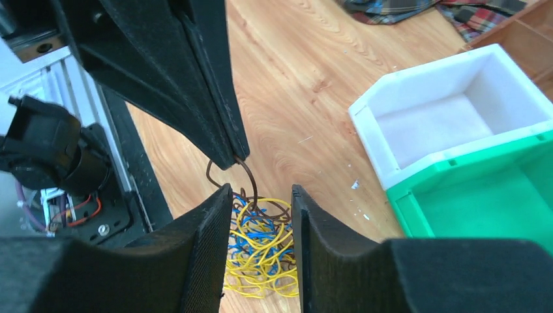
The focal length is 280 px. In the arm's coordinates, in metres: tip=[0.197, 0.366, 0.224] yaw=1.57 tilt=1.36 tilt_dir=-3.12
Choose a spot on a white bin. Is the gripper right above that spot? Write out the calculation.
White bin: at (460, 104)
Where the gripper would land: (292, 254)
Gap right in the picture ≈ 0.240 m
Gap up in the picture ≈ 0.190 m
Picture right, in the arm's axes = (cos(yaw), sin(yaw)) = (cos(1.57), sin(1.57)) = (0.001, 1.000)
Picture up, in the arm's axes = (-sin(yaw), cos(yaw)) = (-1.000, 0.001)
Move = gap right × picture right + gap up × picture up = 0.240 × (0.001, 1.000) + 0.190 × (-1.000, 0.001) = (-0.190, 0.240) m
Goal = tip + move = (0.197, 0.366) + (-0.190, 0.240) = (0.007, 0.606) m
Length of the move = √((-0.190)² + 0.240²) = 0.306 m
Lined up (within 0.02 m)? 0.306 ≥ 0.02, so no
